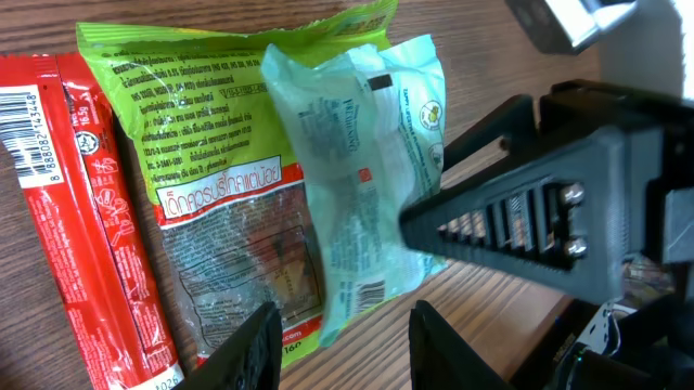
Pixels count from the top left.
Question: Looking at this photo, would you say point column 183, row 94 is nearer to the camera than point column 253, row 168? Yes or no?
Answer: Yes

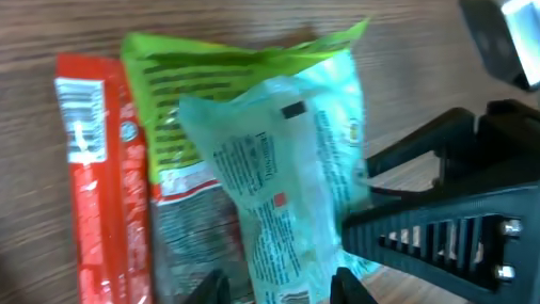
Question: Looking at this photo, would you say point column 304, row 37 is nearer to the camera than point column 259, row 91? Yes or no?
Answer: No

